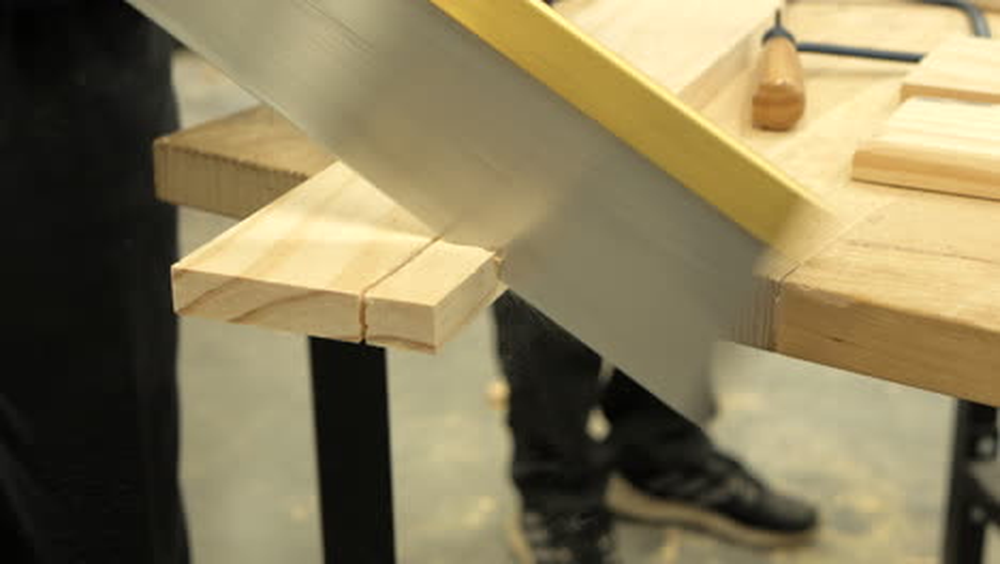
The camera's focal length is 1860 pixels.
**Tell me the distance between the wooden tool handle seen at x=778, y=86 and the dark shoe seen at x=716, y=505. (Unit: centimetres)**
100 cm

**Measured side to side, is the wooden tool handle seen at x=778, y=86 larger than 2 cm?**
yes

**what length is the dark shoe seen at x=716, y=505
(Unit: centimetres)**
26 cm

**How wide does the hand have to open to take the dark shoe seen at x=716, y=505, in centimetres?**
10 cm

